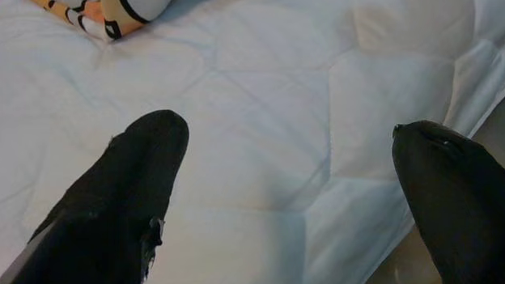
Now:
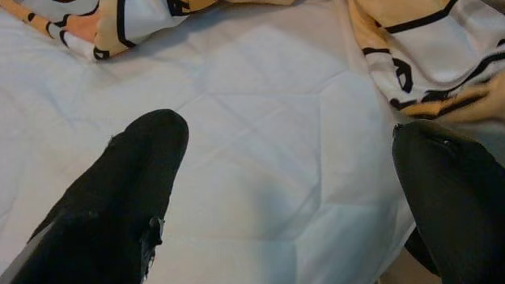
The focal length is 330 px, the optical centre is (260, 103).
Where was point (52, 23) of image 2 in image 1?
[70, 9]
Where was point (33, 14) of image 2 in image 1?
[53, 2]
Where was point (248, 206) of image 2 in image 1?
[258, 178]
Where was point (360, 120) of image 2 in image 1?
[370, 96]
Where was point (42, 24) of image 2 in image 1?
[62, 10]
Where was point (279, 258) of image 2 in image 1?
[289, 228]
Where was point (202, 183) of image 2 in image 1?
[213, 156]
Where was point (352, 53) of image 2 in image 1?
[362, 29]
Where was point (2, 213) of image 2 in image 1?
[28, 185]
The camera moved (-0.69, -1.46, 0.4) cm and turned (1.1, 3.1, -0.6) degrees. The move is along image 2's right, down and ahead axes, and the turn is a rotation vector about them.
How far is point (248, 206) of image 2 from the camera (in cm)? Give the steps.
Same point in image 1: (258, 178)
Lens distortion: small
Corrected for the turn = (258, 178) rotated by (-1.1, -3.1, 0.6) degrees = (239, 185)
Disparity in y = 185 − 206 = -21 px
Pixels from centre = 185 − 103 = 82 px
Depth = (focal length × move down − pixels from centre × move ahead) / disparity = (330 × (-1.46) − 82 × 0.4) / (-21) = (-481.8 − 32.8) / (-21) = -514.6 / (-21) = 24.5 cm
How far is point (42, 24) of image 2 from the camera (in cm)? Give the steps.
Same point in image 1: (62, 10)
Lens distortion: small
Corrected for the turn = (62, 10) rotated by (-1.1, -3.1, 0.6) degrees = (39, 11)
Disparity in y = 11 − 24 = -13 px
Pixels from centre = 11 − 103 = -92 px
Depth = (focal length × move down − pixels from centre × move ahead) / disparity = (330 × (-1.46) − (-92) × 0.4) / (-13) = (-481.8 − (-36.8)) / (-13) = -445 / (-13) = 34.2 cm
